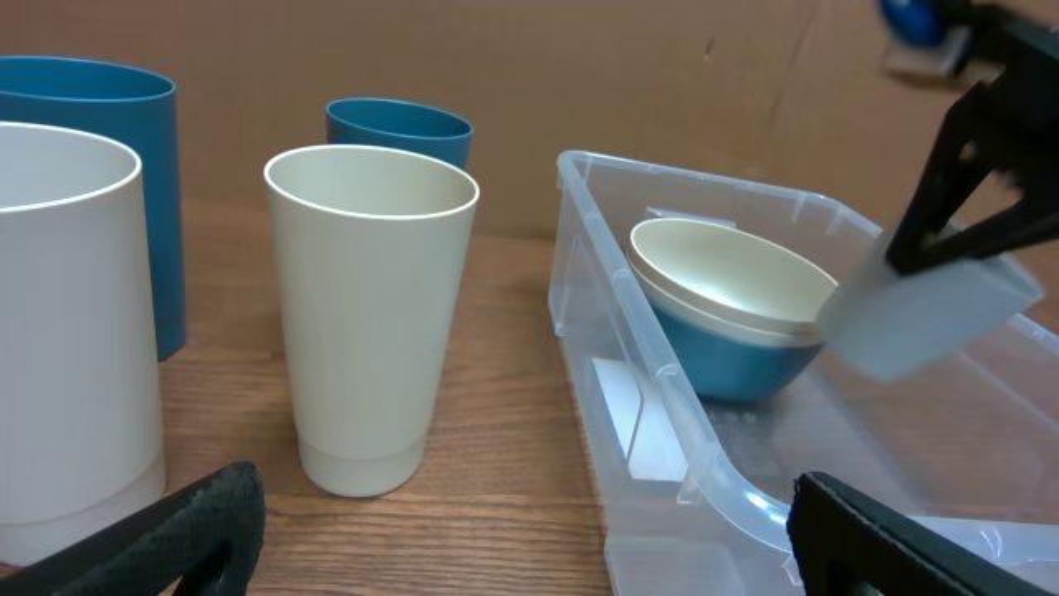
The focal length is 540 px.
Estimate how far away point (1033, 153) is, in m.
0.21
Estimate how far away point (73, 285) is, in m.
0.17
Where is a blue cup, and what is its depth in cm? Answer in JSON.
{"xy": [101, 110], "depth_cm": 25.6}
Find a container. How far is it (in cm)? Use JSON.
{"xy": [939, 441], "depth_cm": 36.3}
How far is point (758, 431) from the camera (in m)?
0.39
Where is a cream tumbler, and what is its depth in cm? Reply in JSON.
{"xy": [388, 222], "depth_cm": 19.9}
